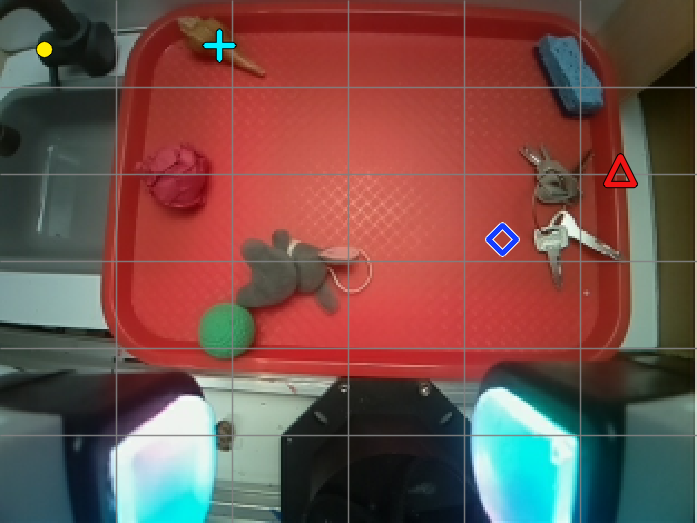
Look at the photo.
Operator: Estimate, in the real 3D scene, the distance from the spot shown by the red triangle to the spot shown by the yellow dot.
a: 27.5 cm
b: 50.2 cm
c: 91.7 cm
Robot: b
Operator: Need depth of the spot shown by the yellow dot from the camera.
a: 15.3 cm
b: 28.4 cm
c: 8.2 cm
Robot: b
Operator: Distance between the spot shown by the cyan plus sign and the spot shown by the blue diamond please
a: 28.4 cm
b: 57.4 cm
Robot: a
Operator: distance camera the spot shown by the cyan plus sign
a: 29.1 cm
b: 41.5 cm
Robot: a
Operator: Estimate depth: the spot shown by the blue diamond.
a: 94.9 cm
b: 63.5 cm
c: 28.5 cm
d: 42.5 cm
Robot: c
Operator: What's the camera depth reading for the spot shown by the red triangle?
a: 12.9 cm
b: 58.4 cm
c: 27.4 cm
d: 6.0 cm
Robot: c
